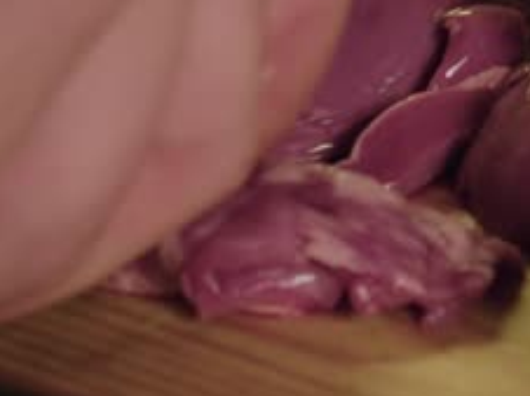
What's your best estimate of how long the chunk of dark red meat at x=336, y=251 is?

Approximately 0.060 m.

